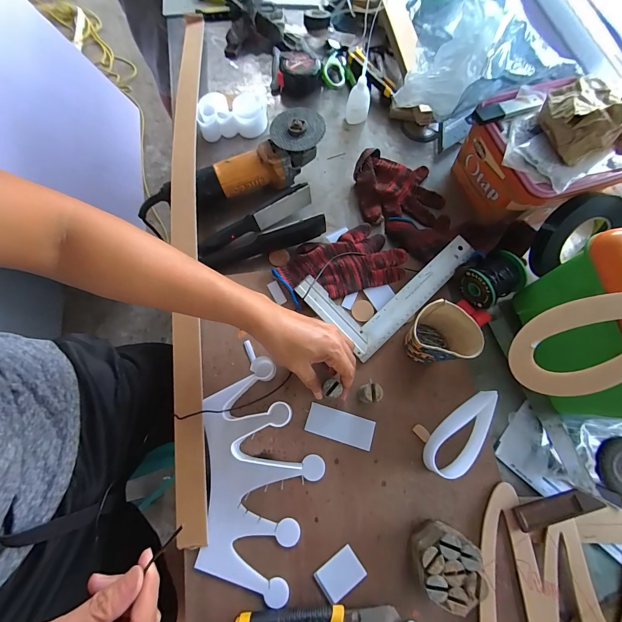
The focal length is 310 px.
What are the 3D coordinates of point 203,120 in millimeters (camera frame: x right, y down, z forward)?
(-193, -341, 557)

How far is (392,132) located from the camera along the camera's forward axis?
613mm

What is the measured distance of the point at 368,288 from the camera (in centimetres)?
48.5

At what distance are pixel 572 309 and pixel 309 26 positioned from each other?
0.744m

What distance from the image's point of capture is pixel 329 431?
16.89 inches

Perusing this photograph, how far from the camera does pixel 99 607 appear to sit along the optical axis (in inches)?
9.10

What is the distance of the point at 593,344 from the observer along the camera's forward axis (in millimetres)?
309

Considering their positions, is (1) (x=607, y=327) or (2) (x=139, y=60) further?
(2) (x=139, y=60)

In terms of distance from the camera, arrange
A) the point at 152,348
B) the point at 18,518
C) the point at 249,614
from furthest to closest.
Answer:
the point at 152,348 → the point at 249,614 → the point at 18,518

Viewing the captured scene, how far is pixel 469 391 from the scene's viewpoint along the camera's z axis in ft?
1.500

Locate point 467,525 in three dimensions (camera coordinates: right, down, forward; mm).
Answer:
(199, 274, 398)

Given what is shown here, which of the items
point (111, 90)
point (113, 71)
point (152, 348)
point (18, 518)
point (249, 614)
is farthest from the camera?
point (113, 71)

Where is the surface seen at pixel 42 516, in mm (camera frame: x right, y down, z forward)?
(-304, 233, 353)

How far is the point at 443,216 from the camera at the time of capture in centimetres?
54.9

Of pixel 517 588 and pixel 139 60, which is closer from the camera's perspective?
pixel 517 588

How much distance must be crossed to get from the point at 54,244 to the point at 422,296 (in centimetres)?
45.2

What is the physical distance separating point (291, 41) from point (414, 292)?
0.582m

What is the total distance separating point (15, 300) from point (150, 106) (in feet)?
3.507

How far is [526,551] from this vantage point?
1.271 feet

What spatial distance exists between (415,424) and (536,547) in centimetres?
20.7

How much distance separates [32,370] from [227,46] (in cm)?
69.8

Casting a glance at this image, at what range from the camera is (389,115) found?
2.027 feet

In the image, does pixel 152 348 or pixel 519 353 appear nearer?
pixel 519 353
